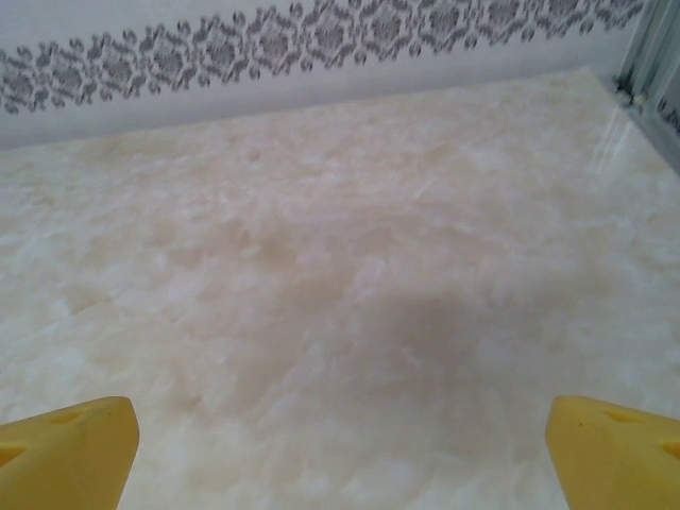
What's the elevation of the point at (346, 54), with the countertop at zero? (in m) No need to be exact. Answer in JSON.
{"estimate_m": 0.05}
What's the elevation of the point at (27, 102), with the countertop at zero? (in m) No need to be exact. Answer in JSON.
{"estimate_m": 0.05}
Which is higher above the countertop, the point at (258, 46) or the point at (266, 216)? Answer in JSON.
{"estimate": "point at (258, 46)"}
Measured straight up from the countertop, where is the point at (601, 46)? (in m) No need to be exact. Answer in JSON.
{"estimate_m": 0.02}
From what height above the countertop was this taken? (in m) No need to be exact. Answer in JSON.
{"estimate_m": 0.25}
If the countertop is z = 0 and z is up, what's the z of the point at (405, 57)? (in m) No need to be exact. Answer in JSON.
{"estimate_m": 0.04}
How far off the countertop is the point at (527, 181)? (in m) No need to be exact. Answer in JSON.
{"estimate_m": 0.00}
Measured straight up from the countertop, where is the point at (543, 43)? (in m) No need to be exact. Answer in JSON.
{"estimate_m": 0.03}
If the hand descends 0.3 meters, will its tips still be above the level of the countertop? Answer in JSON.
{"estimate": false}
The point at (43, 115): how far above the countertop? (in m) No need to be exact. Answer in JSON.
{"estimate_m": 0.03}
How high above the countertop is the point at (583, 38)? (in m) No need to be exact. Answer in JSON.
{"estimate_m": 0.03}
